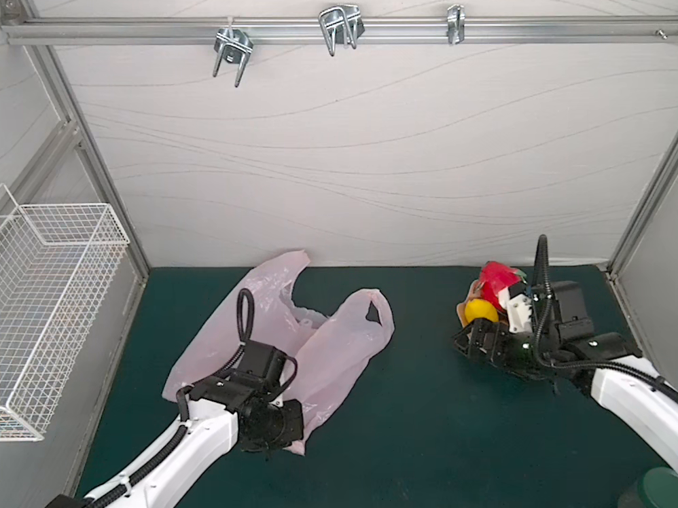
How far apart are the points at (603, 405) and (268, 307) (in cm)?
70.2
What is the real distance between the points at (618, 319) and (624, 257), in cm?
17.7
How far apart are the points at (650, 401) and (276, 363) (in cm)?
47.1
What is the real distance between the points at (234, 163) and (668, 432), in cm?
91.7
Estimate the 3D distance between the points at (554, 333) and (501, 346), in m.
0.105
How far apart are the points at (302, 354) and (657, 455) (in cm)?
63.9
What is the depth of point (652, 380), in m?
0.562
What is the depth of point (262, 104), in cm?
94.5
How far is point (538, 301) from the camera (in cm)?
68.5
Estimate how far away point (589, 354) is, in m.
0.608
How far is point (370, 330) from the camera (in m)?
1.016
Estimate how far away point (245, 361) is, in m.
0.696
